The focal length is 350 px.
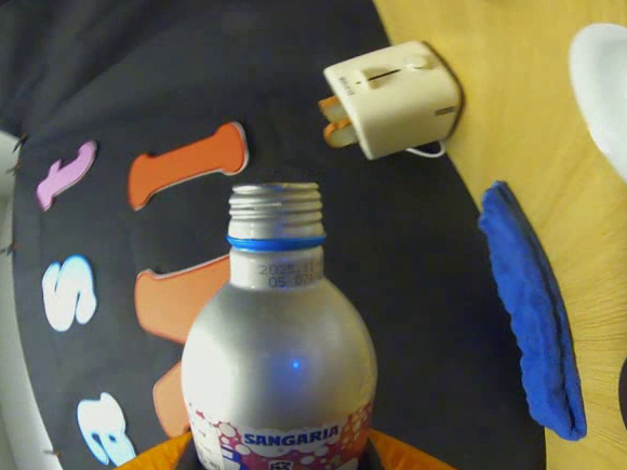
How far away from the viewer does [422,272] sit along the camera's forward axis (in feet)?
1.760

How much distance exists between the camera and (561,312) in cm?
29.6

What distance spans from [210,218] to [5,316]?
125.3cm

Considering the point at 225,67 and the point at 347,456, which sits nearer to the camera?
the point at 347,456

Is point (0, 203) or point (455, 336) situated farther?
point (0, 203)

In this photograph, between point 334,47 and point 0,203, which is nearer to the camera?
point 334,47

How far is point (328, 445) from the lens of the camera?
3.29 inches

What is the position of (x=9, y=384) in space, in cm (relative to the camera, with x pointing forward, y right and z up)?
(87.0, -124.2, -64.3)

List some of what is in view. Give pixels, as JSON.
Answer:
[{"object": "silver water bottle", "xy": [279, 366]}]

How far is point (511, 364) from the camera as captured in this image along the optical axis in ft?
1.439

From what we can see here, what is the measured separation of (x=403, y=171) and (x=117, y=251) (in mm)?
651

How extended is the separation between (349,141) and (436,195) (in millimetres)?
183

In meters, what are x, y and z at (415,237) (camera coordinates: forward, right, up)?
(0.565, 0.172, 0.000)

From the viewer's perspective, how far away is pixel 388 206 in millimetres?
597

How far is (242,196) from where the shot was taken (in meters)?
0.096

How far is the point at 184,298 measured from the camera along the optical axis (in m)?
0.603

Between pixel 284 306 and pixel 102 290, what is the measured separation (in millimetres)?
771

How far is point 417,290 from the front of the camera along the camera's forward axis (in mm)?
526
